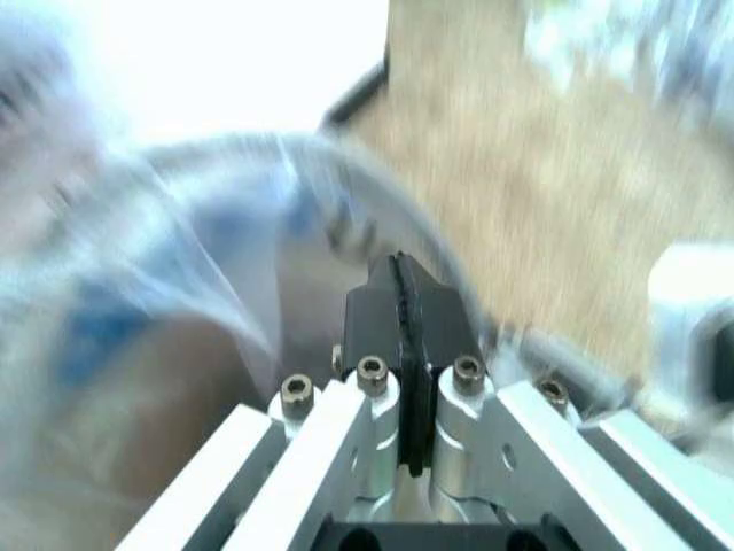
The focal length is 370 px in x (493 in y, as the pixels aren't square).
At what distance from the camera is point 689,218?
0.61 metres

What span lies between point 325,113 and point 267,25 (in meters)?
0.17

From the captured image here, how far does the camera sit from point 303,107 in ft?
1.76

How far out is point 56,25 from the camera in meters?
0.24

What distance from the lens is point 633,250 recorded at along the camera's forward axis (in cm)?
58.1

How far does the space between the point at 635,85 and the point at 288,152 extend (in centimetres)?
79.7

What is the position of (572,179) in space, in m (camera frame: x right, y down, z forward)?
(0.348, -0.123, 0.625)

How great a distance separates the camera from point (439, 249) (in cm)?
20.0

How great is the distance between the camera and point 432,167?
0.63 m

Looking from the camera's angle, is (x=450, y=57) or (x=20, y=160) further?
(x=450, y=57)

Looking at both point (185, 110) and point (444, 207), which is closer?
point (185, 110)

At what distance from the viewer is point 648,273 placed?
571mm

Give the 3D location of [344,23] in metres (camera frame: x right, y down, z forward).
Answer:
(-0.029, -0.262, 0.513)

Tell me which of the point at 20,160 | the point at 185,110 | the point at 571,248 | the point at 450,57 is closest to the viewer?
the point at 20,160

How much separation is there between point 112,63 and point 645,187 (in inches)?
29.39

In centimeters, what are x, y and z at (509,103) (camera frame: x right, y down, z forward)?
(26.3, -23.7, 68.1)

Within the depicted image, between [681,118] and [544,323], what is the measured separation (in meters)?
0.44

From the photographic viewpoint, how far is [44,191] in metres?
0.28

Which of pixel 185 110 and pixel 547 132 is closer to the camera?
pixel 185 110

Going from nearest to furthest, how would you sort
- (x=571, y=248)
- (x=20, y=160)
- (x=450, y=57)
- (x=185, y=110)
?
(x=20, y=160) → (x=185, y=110) → (x=571, y=248) → (x=450, y=57)

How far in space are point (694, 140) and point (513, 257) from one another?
40.6 centimetres

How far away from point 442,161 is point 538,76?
254 mm

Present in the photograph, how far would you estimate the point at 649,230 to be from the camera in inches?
23.46
